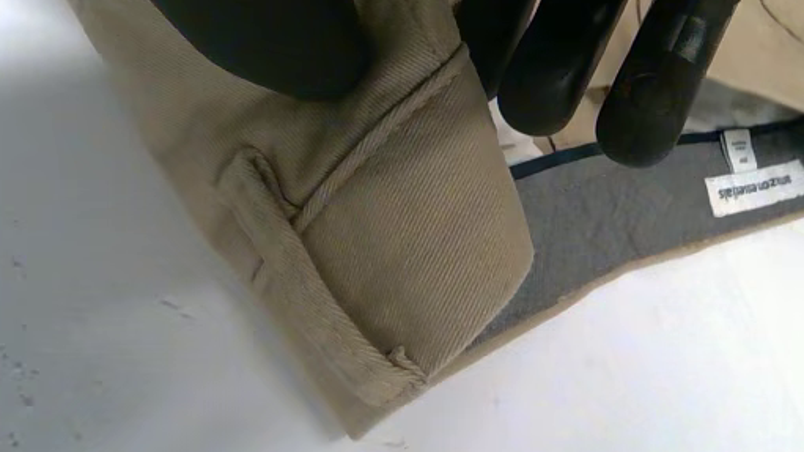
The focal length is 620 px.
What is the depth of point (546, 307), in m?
0.191
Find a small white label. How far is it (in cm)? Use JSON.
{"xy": [740, 153], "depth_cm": 26.9}
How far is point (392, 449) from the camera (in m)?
0.151
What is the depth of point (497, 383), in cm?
17.3
